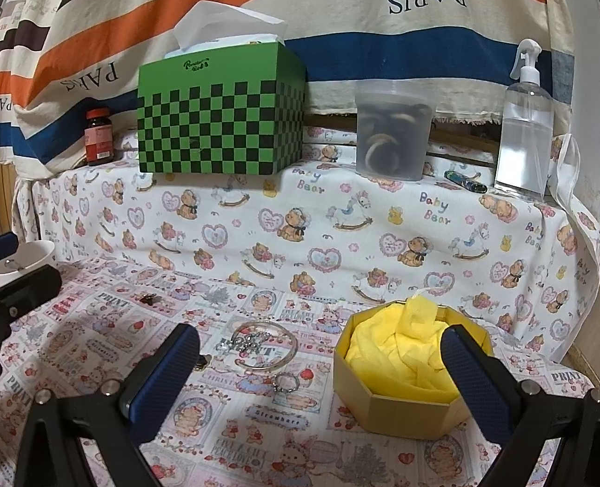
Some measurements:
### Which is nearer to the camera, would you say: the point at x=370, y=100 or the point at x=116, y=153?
the point at x=370, y=100

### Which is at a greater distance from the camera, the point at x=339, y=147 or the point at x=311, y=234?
the point at x=339, y=147

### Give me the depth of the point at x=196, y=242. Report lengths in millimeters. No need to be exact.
roughly 340 mm

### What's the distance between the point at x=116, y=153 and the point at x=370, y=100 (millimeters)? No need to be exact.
roughly 463 mm

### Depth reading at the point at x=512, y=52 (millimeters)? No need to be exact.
roughly 228 mm

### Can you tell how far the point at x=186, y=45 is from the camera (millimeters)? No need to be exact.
roughly 277 mm

